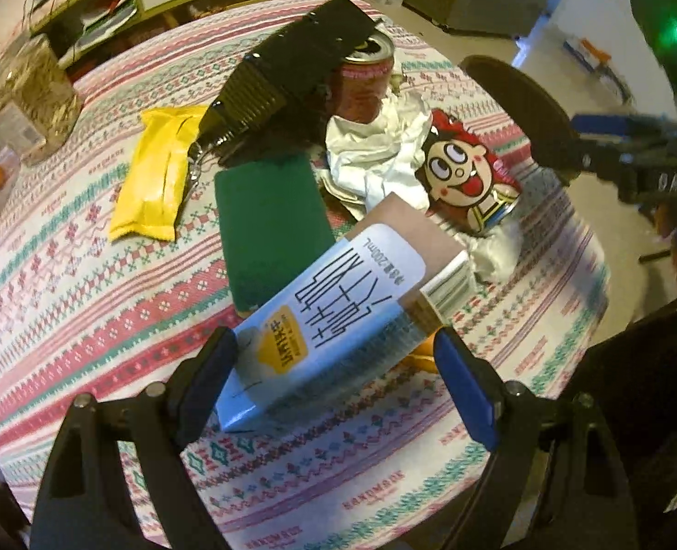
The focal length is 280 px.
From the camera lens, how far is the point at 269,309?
11.6 cm

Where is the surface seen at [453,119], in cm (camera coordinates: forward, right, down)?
(16.1, 8.0, -10.4)

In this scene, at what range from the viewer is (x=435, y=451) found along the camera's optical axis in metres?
0.143

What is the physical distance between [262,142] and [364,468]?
0.753 feet

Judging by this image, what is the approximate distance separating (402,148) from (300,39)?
0.255 ft

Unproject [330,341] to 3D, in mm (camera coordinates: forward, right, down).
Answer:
(96, -3, 23)

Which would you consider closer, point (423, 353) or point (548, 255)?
point (423, 353)

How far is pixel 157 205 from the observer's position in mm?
154

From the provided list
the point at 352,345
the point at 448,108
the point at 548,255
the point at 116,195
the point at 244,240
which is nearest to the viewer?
the point at 352,345

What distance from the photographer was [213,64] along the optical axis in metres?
0.213

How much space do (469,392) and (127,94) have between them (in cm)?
36.6

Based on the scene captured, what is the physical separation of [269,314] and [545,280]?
0.685 ft

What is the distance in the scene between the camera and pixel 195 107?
0.593 ft

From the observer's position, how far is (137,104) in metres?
0.189

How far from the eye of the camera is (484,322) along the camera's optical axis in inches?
6.73

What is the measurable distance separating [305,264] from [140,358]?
0.119 meters

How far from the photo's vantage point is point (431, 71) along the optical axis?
0.810ft

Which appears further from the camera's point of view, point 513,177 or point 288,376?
point 513,177

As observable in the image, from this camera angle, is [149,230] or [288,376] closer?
[288,376]

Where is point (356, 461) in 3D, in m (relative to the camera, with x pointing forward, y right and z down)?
(0.139, 0.011, 0.109)

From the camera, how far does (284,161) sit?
0.156m

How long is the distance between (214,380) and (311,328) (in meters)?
0.040

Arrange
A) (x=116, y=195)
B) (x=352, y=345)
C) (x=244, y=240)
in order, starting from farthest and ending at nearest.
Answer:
1. (x=116, y=195)
2. (x=244, y=240)
3. (x=352, y=345)
